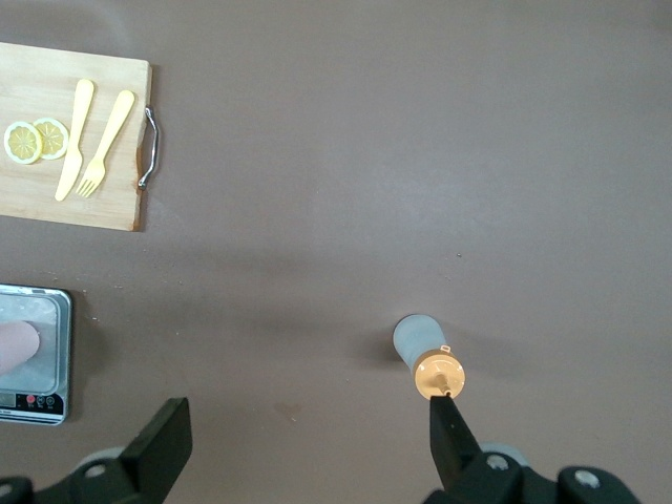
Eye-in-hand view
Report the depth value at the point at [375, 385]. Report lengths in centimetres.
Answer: The depth is 59.7 centimetres.
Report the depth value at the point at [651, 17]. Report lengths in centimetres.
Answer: The depth is 54.4 centimetres.
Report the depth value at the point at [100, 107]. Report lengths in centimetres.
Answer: The depth is 56.2 centimetres.
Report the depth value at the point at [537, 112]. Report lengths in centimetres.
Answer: The depth is 55.9 centimetres.
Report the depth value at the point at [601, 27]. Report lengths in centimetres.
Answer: The depth is 54.8 centimetres.
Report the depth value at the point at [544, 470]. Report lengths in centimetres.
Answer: The depth is 59.6 centimetres.
